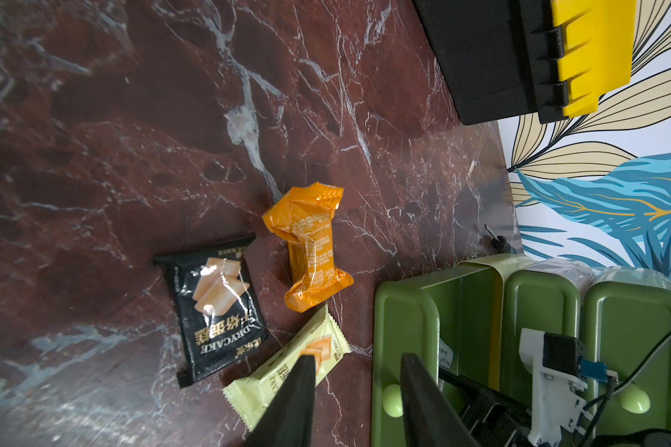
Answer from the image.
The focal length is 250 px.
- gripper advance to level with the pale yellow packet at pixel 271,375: 4.5 centimetres
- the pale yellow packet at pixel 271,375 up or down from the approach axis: down
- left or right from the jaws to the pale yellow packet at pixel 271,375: left
